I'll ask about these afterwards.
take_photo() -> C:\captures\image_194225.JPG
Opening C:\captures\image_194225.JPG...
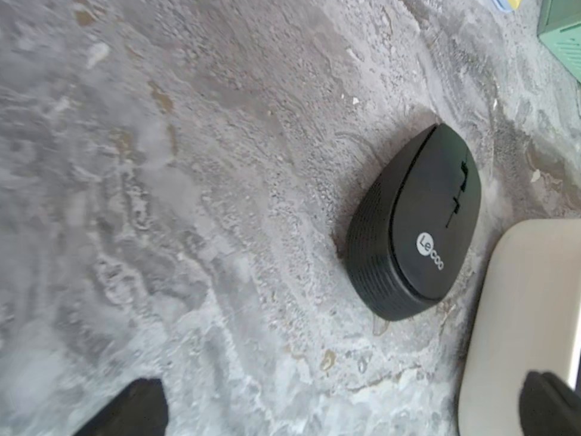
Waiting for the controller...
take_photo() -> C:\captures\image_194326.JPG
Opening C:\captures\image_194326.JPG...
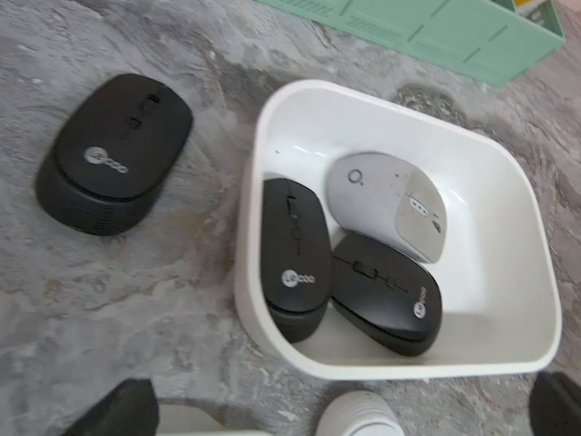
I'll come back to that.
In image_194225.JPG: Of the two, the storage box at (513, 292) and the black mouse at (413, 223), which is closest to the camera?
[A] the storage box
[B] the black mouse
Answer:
B
